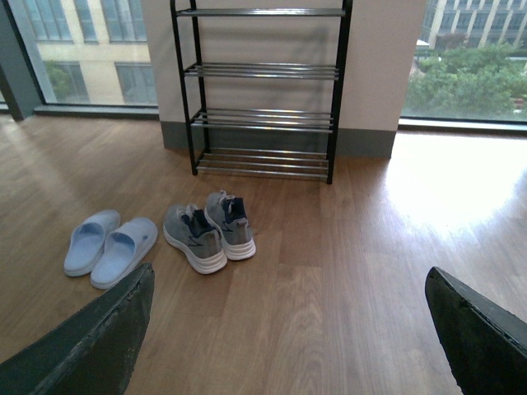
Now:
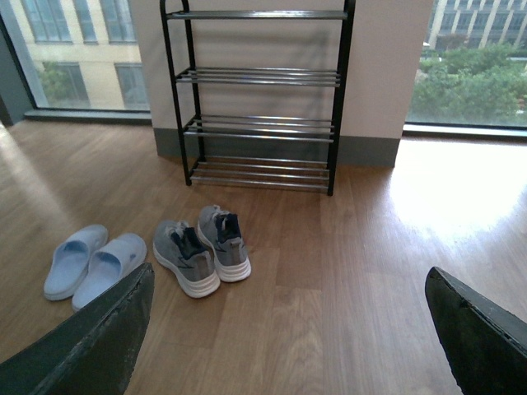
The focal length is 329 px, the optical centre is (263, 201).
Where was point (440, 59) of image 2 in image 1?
[439, 59]
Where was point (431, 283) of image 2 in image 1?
on the gripper
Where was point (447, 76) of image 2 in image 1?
[446, 76]
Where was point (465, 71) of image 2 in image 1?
[464, 70]
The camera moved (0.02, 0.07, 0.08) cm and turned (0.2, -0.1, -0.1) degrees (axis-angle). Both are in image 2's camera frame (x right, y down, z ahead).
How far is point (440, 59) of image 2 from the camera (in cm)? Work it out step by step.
In image 1: (439, 59)
Lens distortion: small
Without the rotation = (439, 59) rotated by (-0.2, 0.1, 0.1) degrees = (440, 61)
Parallax in y = 61 - 59 = 2 px, too small to triangulate
Estimated depth: about 132.0 cm
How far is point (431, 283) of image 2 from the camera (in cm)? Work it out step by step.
In image 1: it moves with the camera, so can't triangulate
Estimated depth: about 9.6 cm
